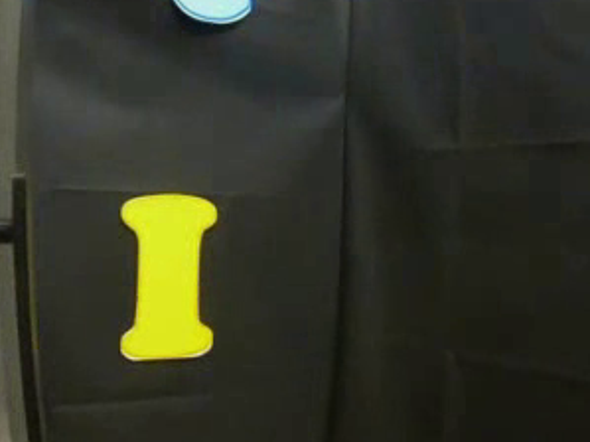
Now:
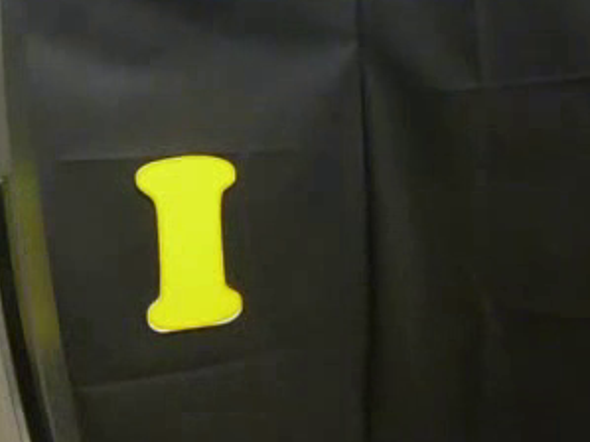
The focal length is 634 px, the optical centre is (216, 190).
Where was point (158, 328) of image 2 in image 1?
[131, 356]
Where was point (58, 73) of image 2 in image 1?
[58, 104]
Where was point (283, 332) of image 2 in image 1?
[250, 369]
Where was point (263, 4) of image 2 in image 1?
[257, 54]
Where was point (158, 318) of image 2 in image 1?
[131, 346]
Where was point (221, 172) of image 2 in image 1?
[204, 212]
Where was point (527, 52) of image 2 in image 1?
[505, 113]
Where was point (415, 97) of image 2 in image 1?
[395, 151]
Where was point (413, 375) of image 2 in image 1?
[373, 419]
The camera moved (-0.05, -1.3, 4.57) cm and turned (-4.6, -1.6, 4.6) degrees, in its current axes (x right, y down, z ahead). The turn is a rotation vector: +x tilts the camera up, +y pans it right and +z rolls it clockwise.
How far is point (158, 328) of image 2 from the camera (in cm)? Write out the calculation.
In image 1: (131, 356)
Lens distortion: too large to triangulate
Depth by eye ≈ 106.6 cm
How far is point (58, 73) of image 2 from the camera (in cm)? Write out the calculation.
In image 1: (58, 104)
Lens distortion: too large to triangulate
Depth by eye ≈ 100.4 cm
